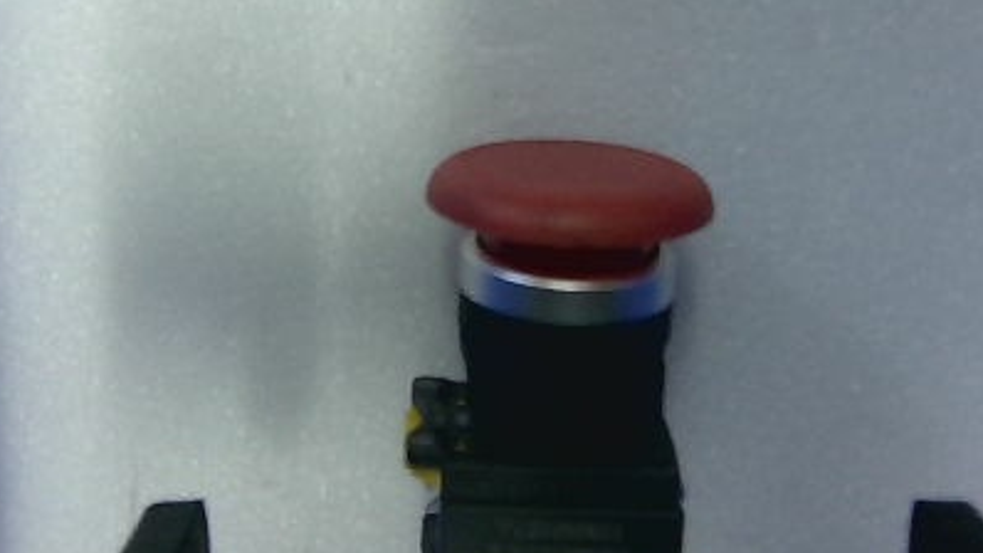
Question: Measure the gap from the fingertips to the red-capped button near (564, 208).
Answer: Distance is 4.9 centimetres.

